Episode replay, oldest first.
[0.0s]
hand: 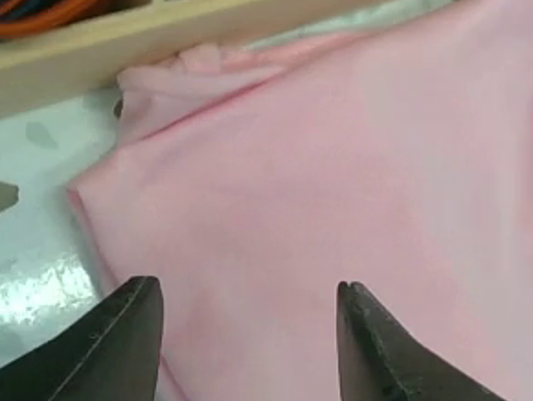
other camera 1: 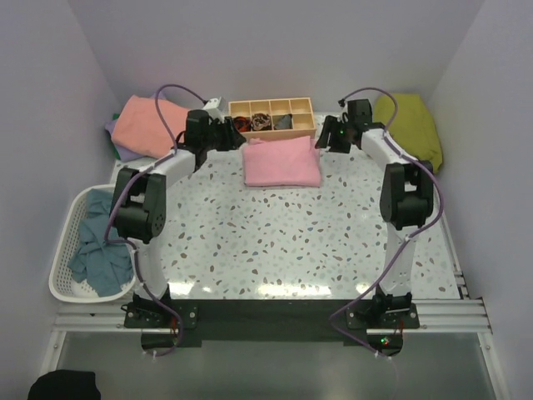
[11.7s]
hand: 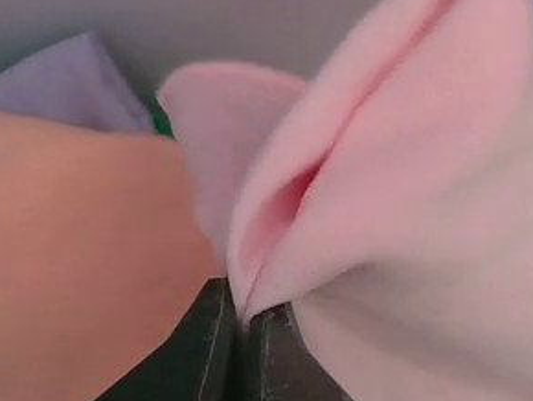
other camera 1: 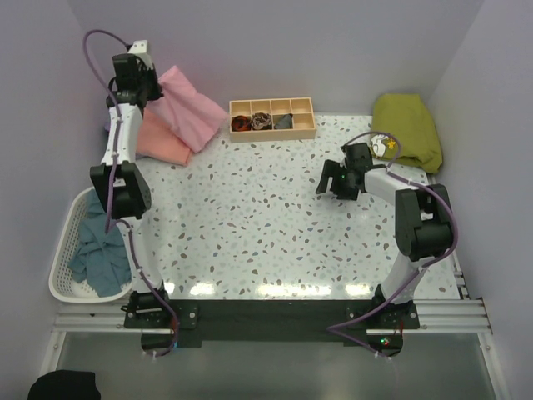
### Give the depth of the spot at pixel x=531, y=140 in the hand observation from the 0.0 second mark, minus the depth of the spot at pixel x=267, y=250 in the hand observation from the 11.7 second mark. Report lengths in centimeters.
19.3 centimeters

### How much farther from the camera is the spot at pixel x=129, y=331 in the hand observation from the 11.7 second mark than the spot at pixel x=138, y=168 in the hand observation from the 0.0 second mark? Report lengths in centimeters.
3.9 centimeters

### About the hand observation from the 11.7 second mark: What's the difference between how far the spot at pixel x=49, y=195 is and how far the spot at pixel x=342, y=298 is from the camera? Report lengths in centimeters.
13.3 centimeters

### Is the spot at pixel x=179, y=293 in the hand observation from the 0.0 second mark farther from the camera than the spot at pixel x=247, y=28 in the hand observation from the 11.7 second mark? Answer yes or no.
no

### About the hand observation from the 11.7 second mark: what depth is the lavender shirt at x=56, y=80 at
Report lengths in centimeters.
29.8 centimeters

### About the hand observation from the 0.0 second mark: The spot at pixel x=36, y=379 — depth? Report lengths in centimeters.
9.3 centimeters

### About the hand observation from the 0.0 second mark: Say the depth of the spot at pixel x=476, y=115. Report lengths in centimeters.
31.0 centimeters

